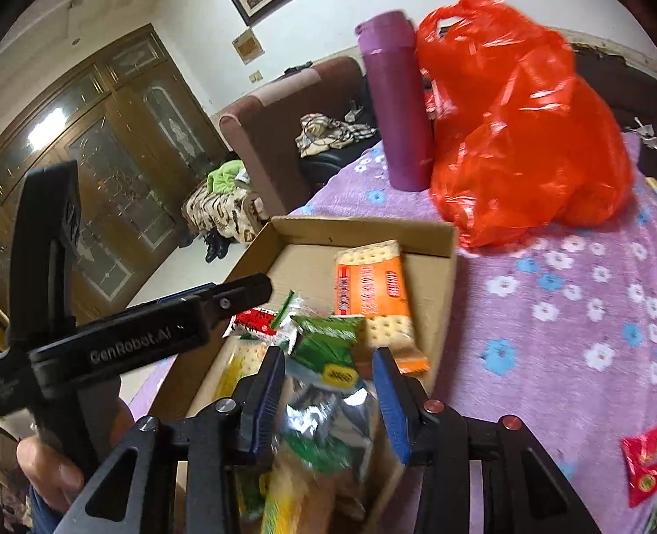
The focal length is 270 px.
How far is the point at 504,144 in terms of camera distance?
0.166 m

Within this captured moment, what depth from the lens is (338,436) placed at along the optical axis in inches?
5.36

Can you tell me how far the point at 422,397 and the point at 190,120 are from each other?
3412mm

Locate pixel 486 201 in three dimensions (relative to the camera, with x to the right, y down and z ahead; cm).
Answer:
(13.5, -5.8, 19.9)

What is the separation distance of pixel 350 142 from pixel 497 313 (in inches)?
47.41

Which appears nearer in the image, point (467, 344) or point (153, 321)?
point (153, 321)

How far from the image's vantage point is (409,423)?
69 millimetres

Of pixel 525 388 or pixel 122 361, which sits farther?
pixel 525 388

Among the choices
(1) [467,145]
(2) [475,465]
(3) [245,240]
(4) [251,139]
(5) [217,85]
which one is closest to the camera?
(2) [475,465]

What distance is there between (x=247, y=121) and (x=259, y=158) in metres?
0.193

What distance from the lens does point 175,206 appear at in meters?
2.673

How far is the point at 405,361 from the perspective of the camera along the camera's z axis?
169mm

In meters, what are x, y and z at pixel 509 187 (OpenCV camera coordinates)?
(0.151, -0.069, 0.183)

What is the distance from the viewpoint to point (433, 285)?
0.218 meters

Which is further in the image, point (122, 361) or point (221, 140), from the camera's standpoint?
point (221, 140)

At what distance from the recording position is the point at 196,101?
2.480 meters

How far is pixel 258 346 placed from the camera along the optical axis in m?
0.207

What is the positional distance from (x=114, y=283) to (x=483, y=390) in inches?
124.65

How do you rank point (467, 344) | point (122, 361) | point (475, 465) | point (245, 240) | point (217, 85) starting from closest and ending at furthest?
1. point (122, 361)
2. point (475, 465)
3. point (467, 344)
4. point (245, 240)
5. point (217, 85)

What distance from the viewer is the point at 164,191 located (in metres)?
2.525

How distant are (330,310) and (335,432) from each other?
0.111 metres

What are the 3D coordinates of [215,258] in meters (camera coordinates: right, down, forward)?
(-0.926, -0.075, 2.095)

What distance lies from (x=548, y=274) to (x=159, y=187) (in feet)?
10.483
